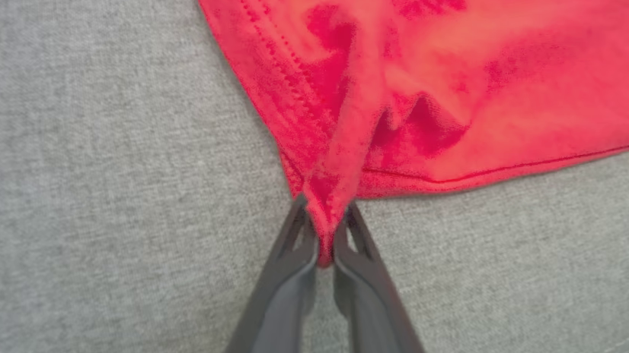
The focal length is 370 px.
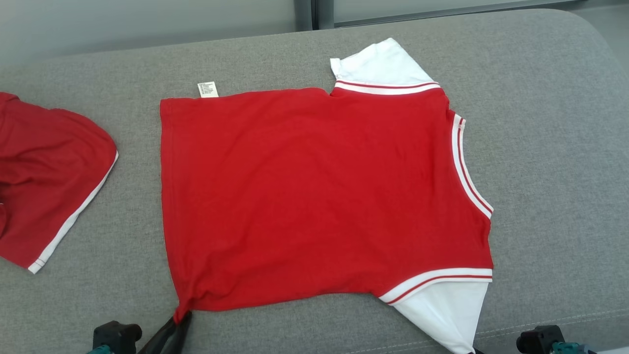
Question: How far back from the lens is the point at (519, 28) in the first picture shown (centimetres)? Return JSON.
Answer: {"result_cm": 14.0}

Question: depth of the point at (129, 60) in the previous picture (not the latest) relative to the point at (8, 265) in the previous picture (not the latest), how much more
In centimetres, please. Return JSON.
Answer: {"result_cm": 2.3}

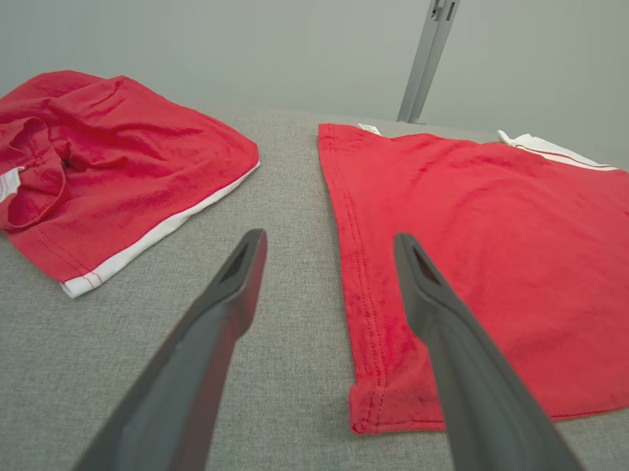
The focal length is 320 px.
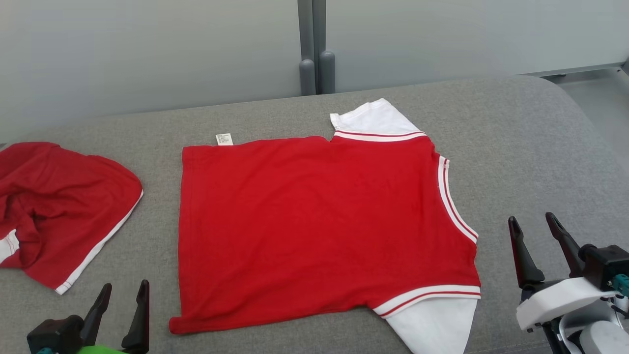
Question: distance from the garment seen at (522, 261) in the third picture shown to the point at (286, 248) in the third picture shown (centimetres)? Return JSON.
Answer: {"result_cm": 18.9}

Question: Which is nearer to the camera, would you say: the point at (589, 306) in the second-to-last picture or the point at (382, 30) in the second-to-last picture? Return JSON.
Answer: {"result": "point at (589, 306) in the second-to-last picture"}

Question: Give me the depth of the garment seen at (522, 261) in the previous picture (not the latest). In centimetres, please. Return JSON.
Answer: {"result_cm": 25.1}

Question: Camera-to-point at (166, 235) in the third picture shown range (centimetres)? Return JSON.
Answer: {"result_cm": 23.1}

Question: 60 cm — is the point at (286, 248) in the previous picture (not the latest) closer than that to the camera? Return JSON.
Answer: {"result": true}

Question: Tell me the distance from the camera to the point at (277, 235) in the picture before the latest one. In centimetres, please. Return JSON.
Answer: {"result_cm": 24.3}

